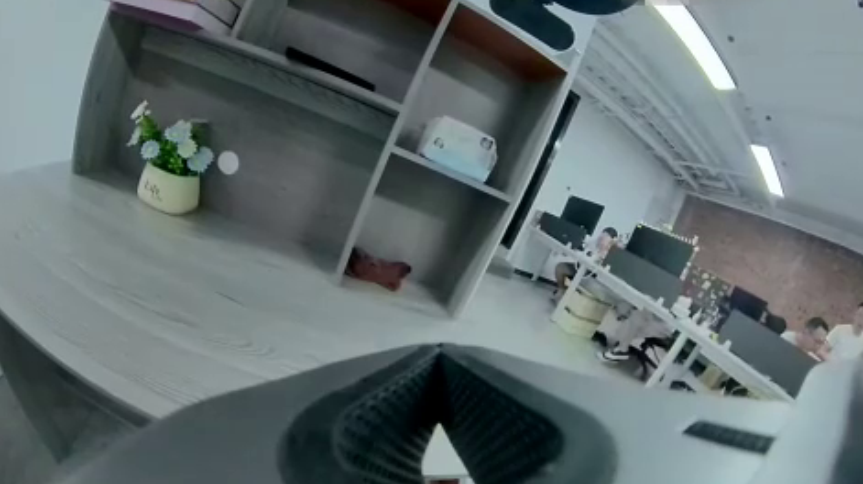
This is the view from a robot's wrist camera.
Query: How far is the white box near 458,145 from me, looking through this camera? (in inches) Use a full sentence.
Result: Seen from the camera, the white box near 458,145 lies at a depth of 19.3 inches.
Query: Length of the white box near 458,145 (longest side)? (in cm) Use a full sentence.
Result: End to end, the white box near 458,145 spans about 14.4 centimetres.
